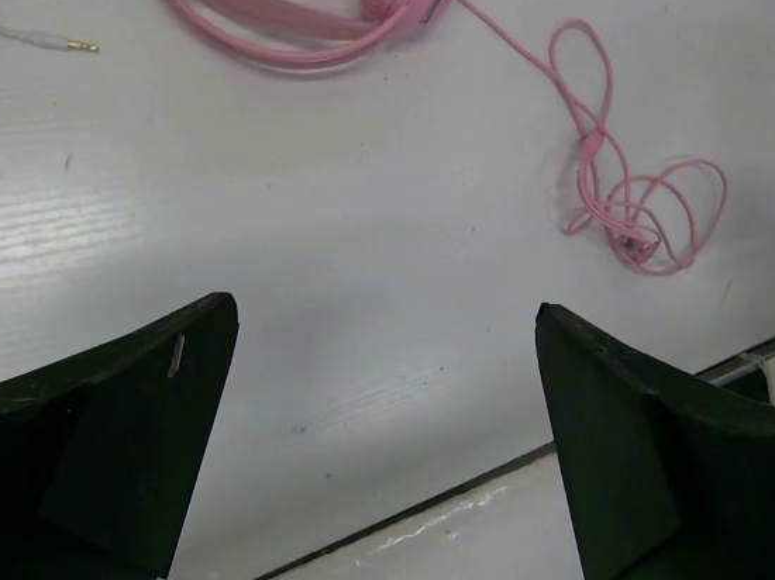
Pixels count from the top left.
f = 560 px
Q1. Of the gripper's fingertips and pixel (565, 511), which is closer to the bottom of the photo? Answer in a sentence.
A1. Pixel (565, 511) is closer to the bottom edge than the gripper's fingertips.

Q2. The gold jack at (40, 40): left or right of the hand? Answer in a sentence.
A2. Compared with the jaws, the gold jack at (40, 40) is off to the left.

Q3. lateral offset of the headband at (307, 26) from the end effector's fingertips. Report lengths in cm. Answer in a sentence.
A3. The off-center distance of the headband at (307, 26) from the gripper centerline is 5.7cm to the left.

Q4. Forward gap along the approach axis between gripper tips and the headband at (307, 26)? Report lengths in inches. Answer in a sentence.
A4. Counting only the direction the gripper points, the headband at (307, 26) is ahead of the jaw tips by 9.4in.

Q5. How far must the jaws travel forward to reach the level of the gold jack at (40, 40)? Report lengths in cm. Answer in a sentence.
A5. Along the gripper's pointing direction, the gold jack at (40, 40) lies ahead of the fingertips by 19.2cm.

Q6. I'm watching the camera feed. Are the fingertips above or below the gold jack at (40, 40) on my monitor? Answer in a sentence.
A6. In the image, the fingertips are below the gold jack at (40, 40).

